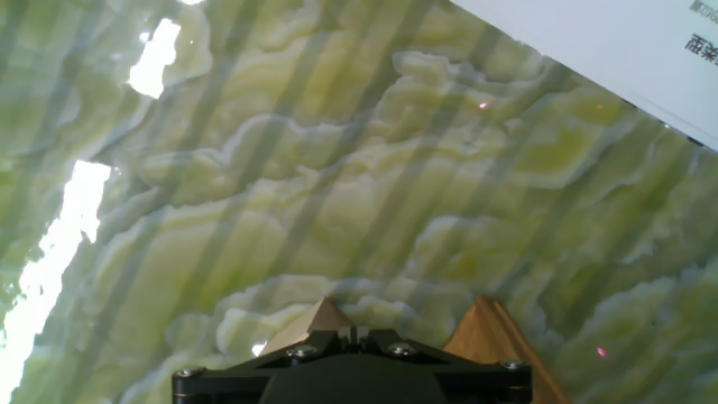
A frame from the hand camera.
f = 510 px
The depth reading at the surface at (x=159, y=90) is 288 millimetres.
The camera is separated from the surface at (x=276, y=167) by 289 millimetres.
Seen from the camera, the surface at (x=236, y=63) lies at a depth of 280 millimetres.
